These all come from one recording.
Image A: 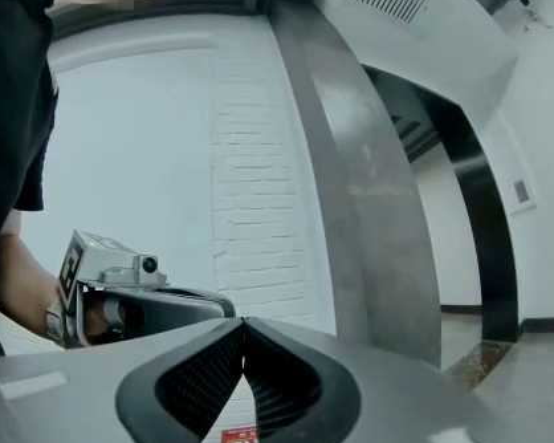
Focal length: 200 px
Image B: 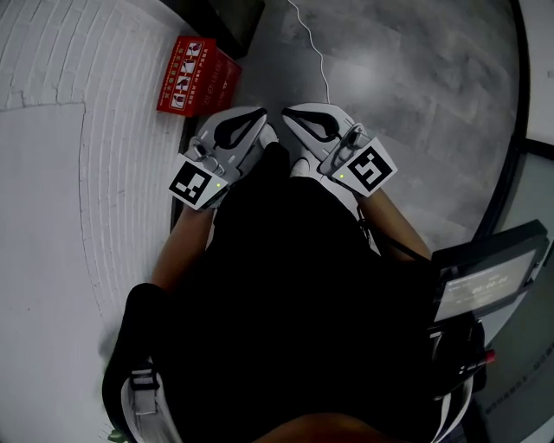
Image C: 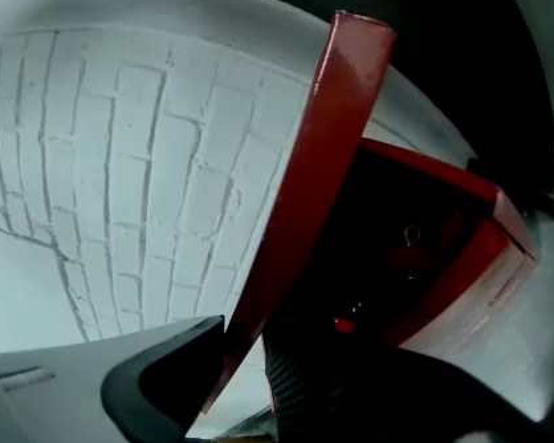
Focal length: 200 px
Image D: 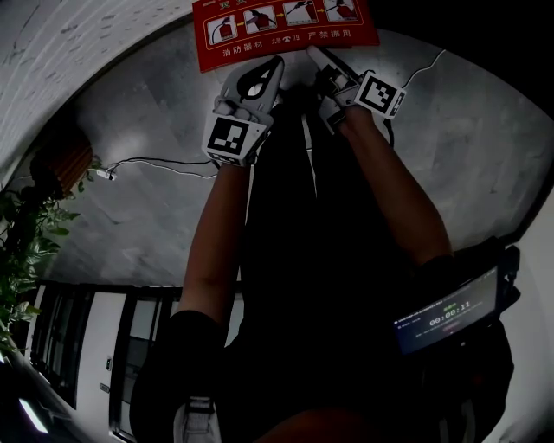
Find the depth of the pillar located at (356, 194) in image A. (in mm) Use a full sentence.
The depth of the pillar located at (356, 194) in image A is 659 mm.

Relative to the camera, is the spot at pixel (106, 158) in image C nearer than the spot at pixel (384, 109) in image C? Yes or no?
Yes.

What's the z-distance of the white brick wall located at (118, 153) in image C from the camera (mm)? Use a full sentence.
Looking through the camera, the white brick wall located at (118, 153) in image C is about 227 mm away.

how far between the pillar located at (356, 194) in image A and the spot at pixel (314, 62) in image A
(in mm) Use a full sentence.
Going straight from the pillar located at (356, 194) in image A to the spot at pixel (314, 62) in image A covers 685 mm.

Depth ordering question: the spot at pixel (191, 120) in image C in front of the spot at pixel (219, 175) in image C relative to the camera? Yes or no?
Yes.

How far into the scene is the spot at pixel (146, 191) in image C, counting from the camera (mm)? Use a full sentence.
The z-distance from the camera to the spot at pixel (146, 191) in image C is 265 mm.

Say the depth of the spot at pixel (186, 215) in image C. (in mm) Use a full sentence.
Relative to the camera, the spot at pixel (186, 215) in image C sits at a depth of 299 mm.

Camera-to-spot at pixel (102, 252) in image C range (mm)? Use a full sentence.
The range from the camera to the spot at pixel (102, 252) in image C is 291 mm.

